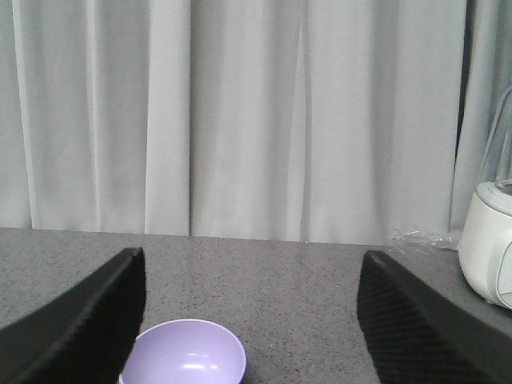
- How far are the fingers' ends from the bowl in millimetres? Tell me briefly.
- Estimated at 417 mm.
